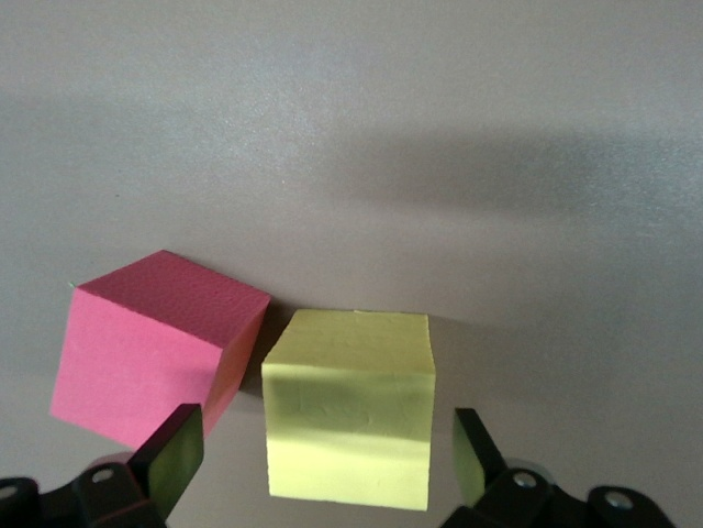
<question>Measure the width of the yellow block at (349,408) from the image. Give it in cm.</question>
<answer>about 6.2 cm</answer>
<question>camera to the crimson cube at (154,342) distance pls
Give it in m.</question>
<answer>about 0.158 m</answer>
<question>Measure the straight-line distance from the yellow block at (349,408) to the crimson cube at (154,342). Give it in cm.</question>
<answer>about 7.7 cm</answer>
